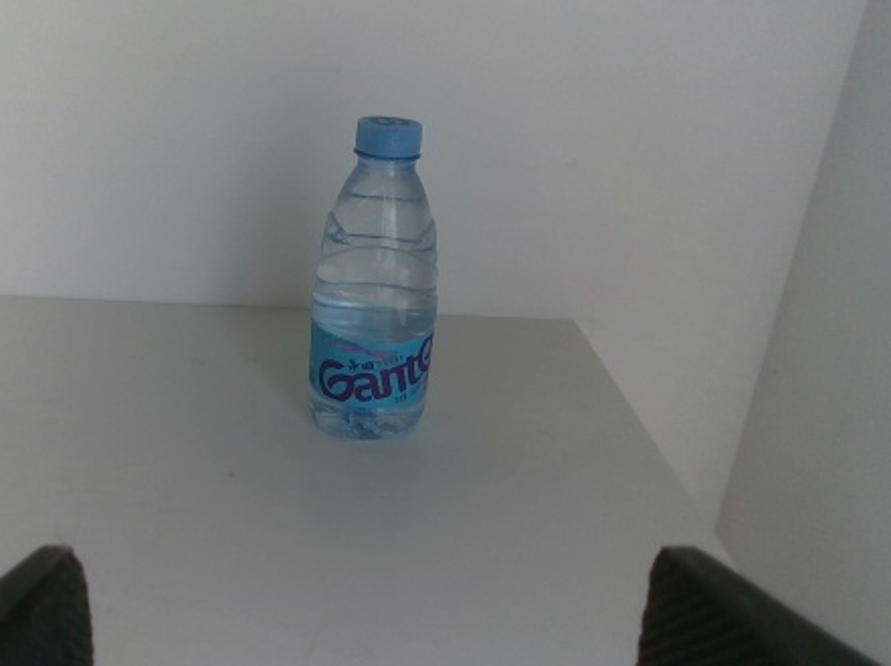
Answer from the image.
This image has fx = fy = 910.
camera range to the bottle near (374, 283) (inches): 18.6
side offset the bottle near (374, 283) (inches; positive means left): -0.7
